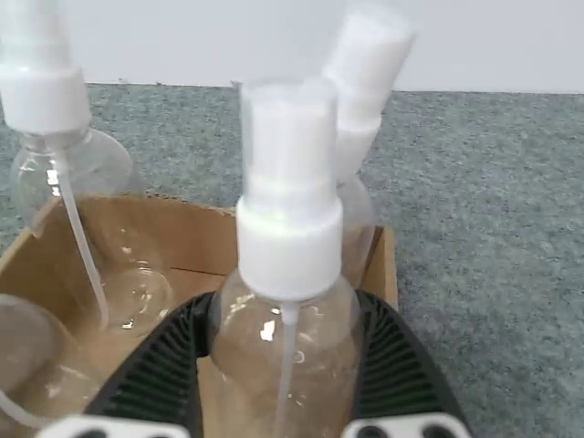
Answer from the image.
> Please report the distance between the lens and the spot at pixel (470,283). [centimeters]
Close to 22.1 centimeters.
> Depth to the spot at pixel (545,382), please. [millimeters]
Maybe 185 millimeters.
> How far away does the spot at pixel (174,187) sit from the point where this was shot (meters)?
Approximately 0.285 meters.
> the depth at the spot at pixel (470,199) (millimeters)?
270 millimeters.
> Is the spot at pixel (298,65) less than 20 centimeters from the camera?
No.
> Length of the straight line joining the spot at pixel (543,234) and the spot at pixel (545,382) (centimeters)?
They're about 9.6 centimeters apart.
